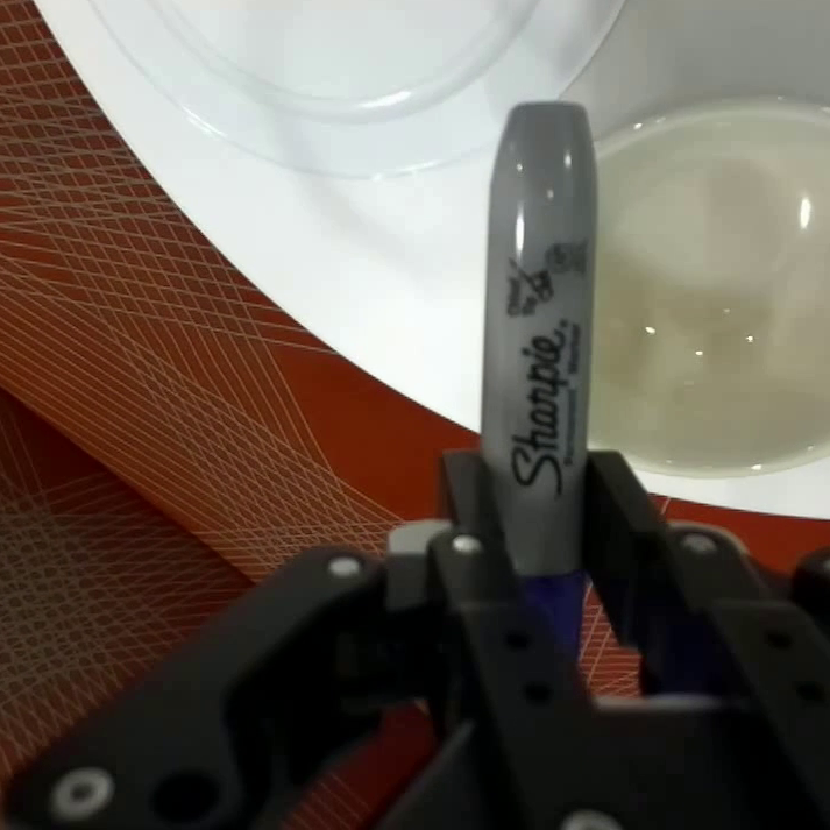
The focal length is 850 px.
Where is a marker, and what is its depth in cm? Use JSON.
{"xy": [536, 247], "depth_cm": 15.1}
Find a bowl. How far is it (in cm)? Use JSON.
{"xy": [787, 295], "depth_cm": 28.3}
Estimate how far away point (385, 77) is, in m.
0.281
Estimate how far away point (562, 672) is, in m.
0.093
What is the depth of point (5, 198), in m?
0.691
